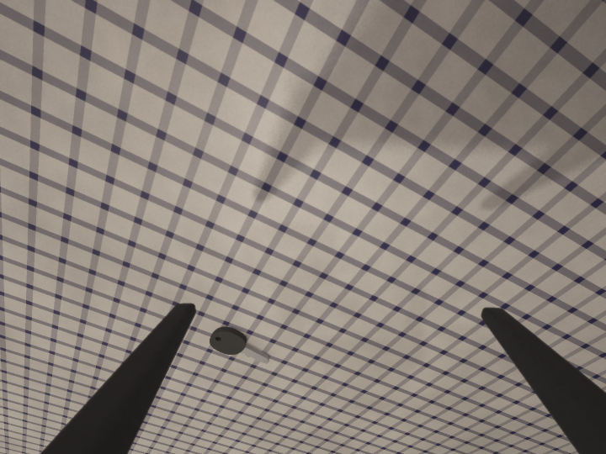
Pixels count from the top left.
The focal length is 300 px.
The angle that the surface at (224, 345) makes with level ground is 0°.
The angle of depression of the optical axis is 58°.
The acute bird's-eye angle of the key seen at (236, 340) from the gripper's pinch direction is 39°.
